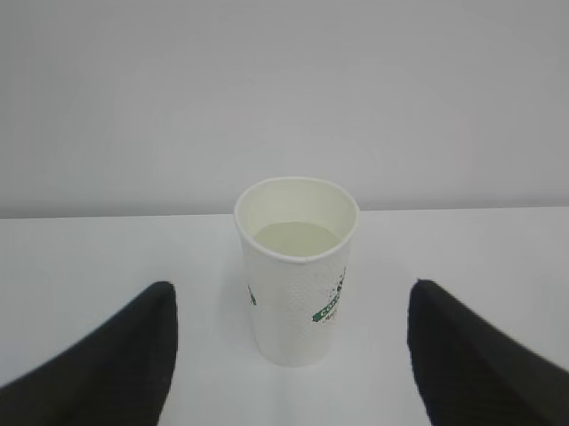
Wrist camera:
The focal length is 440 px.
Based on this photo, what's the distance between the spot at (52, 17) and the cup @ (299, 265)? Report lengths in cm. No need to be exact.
Measured in 3D, the distance from the spot at (52, 17) to the cup @ (299, 265) is 30 cm.
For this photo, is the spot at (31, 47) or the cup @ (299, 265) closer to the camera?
Of the spot at (31, 47) and the cup @ (299, 265), nearest the camera position is the cup @ (299, 265).
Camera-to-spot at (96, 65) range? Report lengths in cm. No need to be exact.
The spot at (96, 65) sits 39 cm from the camera.
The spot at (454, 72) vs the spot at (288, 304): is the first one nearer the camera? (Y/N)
N
